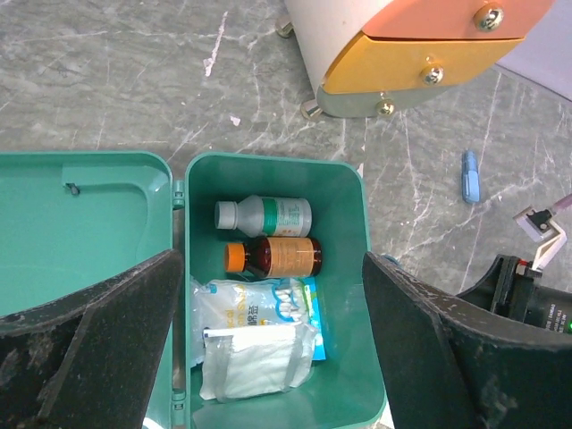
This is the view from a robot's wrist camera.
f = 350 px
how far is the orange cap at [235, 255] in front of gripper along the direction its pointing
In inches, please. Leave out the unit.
4.4
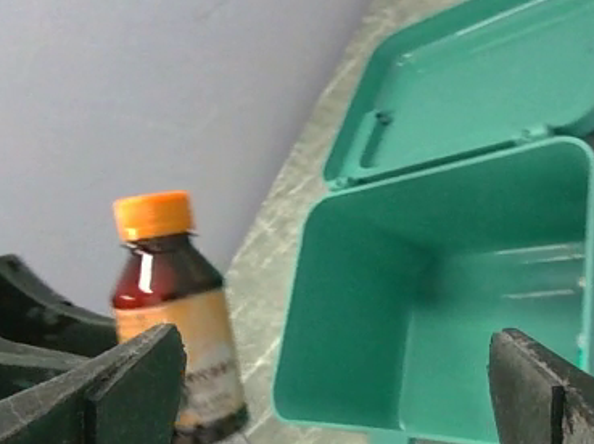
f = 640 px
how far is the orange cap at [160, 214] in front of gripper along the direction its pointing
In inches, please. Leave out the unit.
3.4
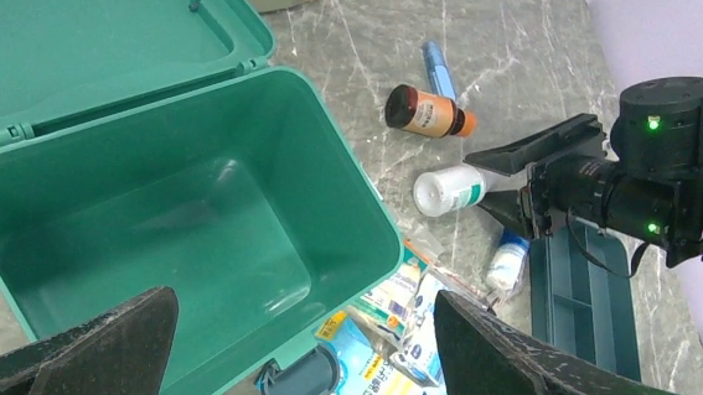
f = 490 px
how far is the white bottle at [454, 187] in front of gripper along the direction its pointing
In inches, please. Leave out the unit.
10.6
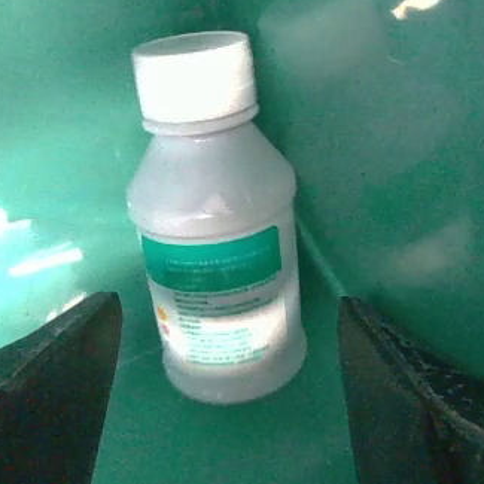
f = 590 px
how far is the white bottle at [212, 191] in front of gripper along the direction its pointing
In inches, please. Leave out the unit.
0.7
